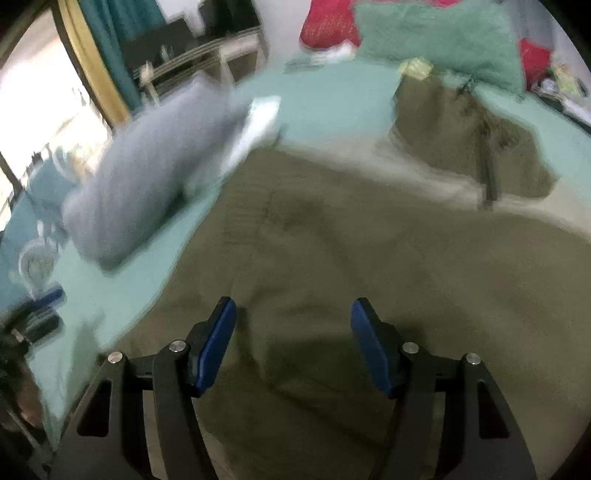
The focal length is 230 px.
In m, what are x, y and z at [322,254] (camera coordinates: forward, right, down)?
(0.161, 0.021, 0.007)

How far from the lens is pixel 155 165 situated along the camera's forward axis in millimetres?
219

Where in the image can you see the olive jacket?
(369,250)

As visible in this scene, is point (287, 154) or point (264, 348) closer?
point (264, 348)

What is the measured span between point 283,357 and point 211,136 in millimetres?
242

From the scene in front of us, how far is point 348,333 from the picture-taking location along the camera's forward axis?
0.128 meters

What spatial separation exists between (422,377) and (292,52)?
1907 millimetres

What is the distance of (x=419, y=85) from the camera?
0.639ft

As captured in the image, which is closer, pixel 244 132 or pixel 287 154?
pixel 287 154

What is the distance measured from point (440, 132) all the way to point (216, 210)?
0.248 metres

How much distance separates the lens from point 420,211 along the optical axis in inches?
6.31

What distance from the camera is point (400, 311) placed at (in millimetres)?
128

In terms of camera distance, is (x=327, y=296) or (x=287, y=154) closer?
(x=327, y=296)

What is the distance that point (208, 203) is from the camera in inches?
10.80

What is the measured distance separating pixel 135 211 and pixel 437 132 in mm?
361

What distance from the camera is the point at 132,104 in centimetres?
82.2

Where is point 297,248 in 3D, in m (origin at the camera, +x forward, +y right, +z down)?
(0.167, 0.003, 0.002)

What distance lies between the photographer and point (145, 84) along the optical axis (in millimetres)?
845
